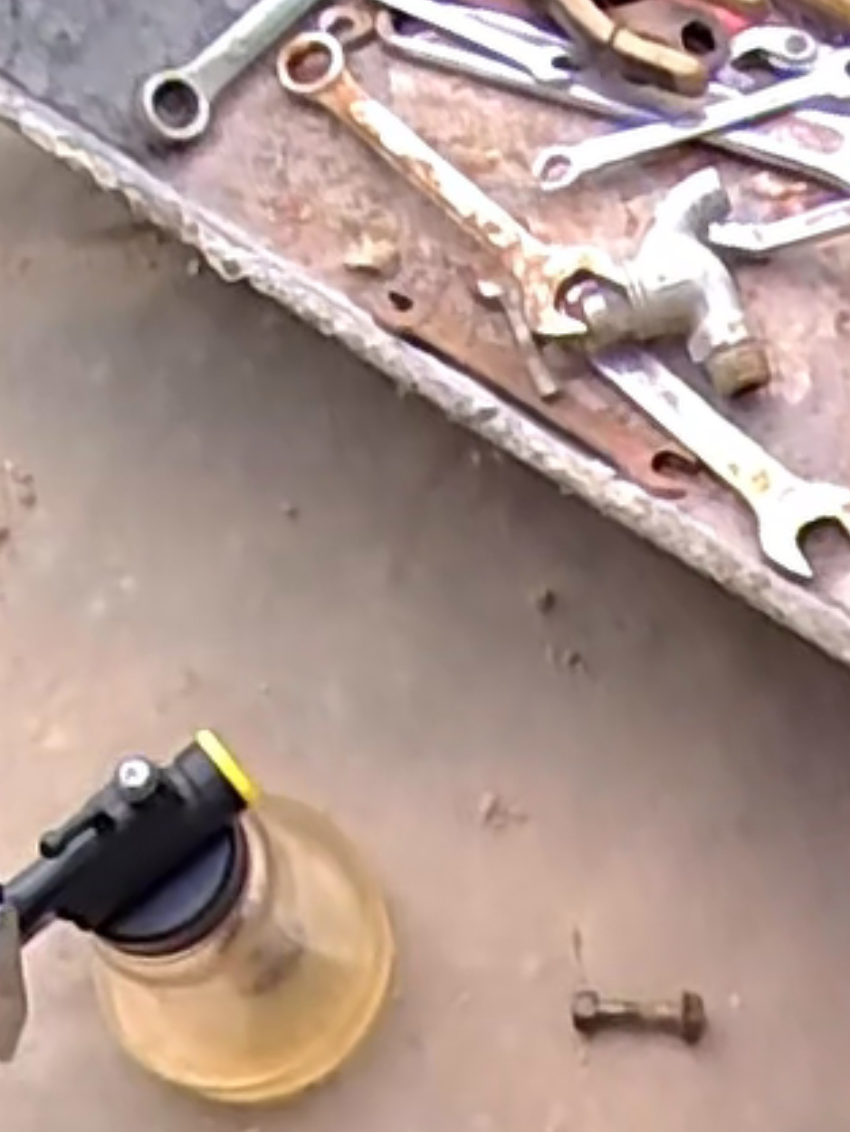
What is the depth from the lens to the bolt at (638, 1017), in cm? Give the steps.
Opposite edges: (570, 1016), (707, 1018)
Real span across the view ~ 3.9 cm
Span in pixels = sqrt((707 - 570)**2 + (1018 - 1016)**2) = 137 px
Focal length ~ 1650 px
Distance = focal length * real span / span in pixels = 1650 * 3.9 / 137 = 47.0 cm
